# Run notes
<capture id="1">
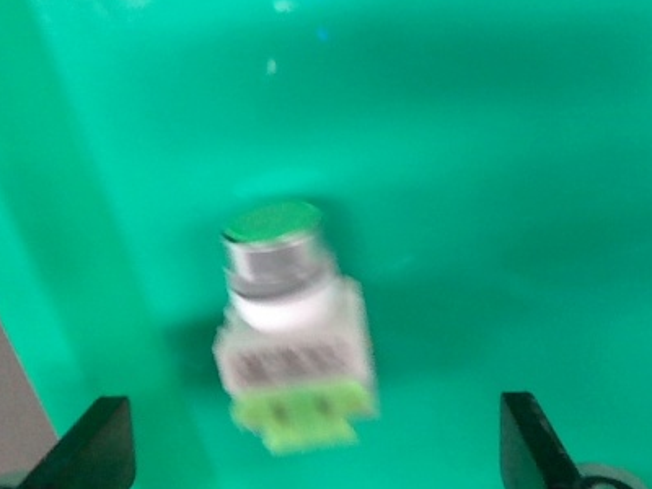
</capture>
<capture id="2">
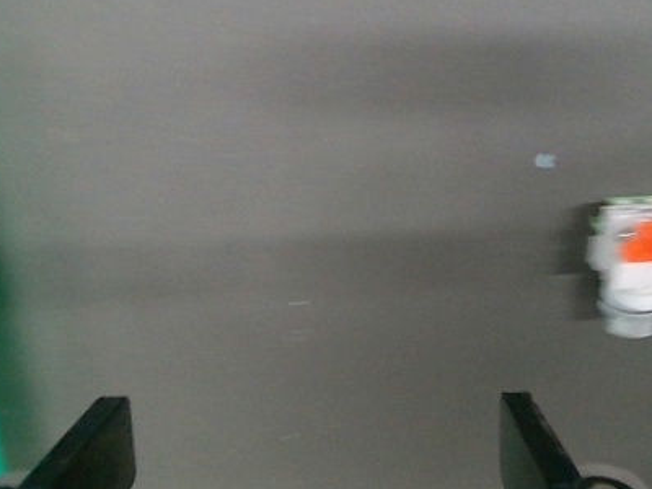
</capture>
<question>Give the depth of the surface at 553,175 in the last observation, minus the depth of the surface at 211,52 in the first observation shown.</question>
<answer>124 millimetres</answer>
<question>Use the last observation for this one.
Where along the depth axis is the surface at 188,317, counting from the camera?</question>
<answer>317 millimetres</answer>
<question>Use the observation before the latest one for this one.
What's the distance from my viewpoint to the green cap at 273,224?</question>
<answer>168 millimetres</answer>
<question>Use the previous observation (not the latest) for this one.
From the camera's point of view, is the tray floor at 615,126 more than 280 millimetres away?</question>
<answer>No</answer>
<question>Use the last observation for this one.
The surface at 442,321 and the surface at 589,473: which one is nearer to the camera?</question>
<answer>The surface at 442,321</answer>
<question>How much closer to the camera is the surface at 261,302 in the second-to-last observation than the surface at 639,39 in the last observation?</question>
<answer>96 millimetres</answer>
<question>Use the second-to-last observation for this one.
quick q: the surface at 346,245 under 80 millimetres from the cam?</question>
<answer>No</answer>
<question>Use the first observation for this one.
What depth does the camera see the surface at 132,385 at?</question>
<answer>188 millimetres</answer>
